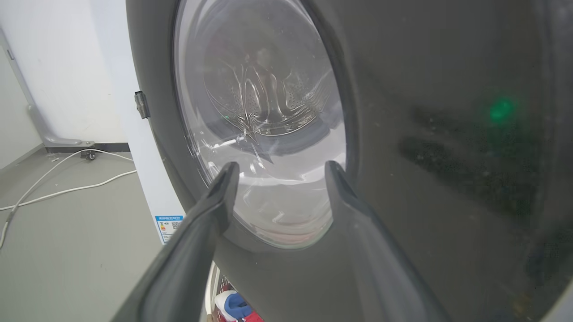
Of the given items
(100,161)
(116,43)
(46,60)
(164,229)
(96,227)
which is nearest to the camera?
(116,43)

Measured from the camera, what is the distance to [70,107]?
932 millimetres

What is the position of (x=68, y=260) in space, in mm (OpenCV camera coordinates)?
(-615, 301, 591)

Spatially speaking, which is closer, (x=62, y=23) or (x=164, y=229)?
(x=164, y=229)

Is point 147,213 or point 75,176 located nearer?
point 147,213

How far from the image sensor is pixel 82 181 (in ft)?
2.900

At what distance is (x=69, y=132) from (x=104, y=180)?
1.128 feet

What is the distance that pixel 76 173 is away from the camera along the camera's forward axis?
3.040 feet

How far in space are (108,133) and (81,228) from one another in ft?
1.686

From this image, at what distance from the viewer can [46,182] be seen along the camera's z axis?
0.861 metres

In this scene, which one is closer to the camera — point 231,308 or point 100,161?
point 231,308

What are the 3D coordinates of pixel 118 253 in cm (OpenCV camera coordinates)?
(-48.1, 28.8, 61.9)

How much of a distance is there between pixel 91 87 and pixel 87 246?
0.670m

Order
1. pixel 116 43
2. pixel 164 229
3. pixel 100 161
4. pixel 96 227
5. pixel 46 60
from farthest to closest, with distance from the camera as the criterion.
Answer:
pixel 100 161 > pixel 46 60 > pixel 96 227 > pixel 164 229 > pixel 116 43

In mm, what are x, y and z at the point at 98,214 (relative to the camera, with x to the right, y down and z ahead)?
(-647, 208, 742)

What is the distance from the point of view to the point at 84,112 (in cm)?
95.5

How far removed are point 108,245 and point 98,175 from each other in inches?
16.73

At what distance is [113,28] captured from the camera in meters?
0.341

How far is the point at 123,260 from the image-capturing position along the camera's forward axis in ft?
1.981

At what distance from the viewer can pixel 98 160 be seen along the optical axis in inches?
40.19

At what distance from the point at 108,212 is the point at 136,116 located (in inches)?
21.65

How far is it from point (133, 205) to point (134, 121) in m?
0.509

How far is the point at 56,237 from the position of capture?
2.135 feet
